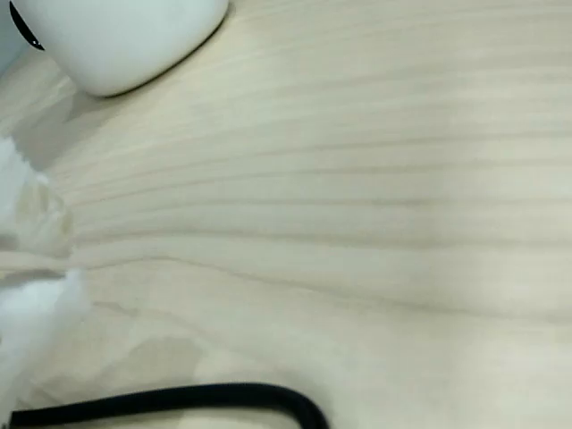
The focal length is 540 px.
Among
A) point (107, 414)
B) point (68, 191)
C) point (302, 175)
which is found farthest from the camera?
point (68, 191)

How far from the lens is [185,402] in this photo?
3.27 inches

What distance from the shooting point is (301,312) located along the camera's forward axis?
0.284 feet

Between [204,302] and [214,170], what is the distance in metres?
0.038

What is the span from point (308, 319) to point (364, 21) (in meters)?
0.094

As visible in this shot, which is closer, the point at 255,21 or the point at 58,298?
the point at 58,298

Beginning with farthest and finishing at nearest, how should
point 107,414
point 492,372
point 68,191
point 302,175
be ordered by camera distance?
point 68,191
point 302,175
point 107,414
point 492,372

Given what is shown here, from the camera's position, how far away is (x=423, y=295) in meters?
0.079

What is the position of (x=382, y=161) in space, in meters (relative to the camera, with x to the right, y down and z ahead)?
(0.014, -0.012, 0.101)

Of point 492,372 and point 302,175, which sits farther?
point 302,175

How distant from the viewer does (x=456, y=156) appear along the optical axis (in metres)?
0.094

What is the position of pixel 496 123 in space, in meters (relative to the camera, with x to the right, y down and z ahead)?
(0.035, -0.020, 0.095)

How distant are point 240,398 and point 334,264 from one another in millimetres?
28

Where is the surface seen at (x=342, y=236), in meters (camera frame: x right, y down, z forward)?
(0.006, 0.002, 0.093)

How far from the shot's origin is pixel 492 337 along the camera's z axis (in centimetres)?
6.9

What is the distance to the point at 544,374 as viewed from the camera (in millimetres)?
62

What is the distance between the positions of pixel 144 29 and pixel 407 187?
0.112 m

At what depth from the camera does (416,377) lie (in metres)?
0.071

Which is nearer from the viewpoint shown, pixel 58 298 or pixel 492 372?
pixel 492 372

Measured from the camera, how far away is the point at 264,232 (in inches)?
4.03

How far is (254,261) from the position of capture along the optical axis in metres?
0.099

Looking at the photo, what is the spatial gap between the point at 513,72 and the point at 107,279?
10.2cm

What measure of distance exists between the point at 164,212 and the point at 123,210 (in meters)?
0.016
